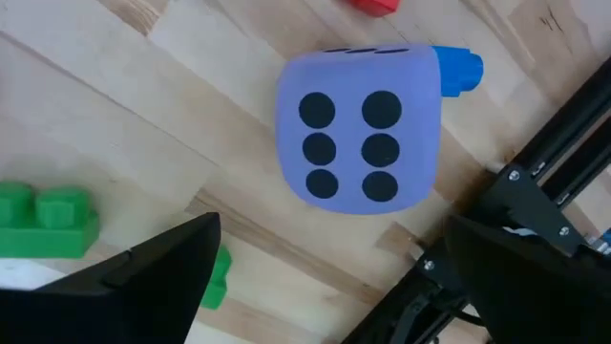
To touch the blue brick at [458, 70], would the camera have to travel farther than the purple die at [358, 129] is from it?

yes

From the camera's view, which side of the blue brick at [458, 70] should you push, left or right, to slide it toward the purple die at [358, 129]?

right

Treating the picture as a map oriented with south at the top, which is further south: the blue brick at [458, 70] or the purple die at [358, 129]?

the blue brick

A cursor meant for the blue brick at [458, 70] was placed on the purple die at [358, 129] by mistake. Which direction, as seen in this photo, corrects it: right or left?

right

Suppose a depth sensor's output is colored so far things are bright and near things are dark. Which of the purple die at [358, 129] or the blue brick at [458, 70] shows up darker?

the purple die

